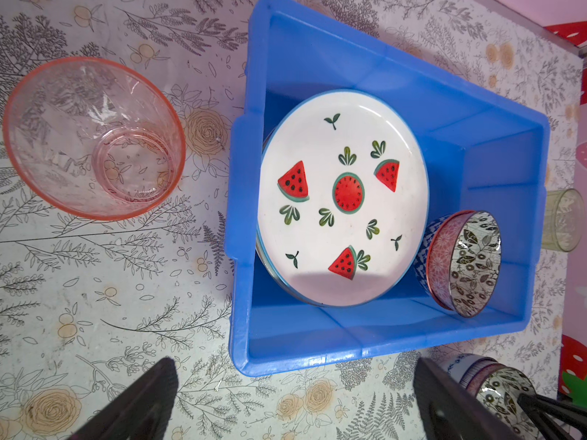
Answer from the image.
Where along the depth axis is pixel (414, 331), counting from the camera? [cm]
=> 23.7 centimeters.
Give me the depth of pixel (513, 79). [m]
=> 0.427 meters.
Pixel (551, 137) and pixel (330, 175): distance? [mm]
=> 526 millimeters.
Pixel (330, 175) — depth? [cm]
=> 25.8 centimeters.
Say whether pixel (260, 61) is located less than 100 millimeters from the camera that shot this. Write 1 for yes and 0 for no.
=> 0
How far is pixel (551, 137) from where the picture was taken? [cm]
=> 47.9 centimeters.
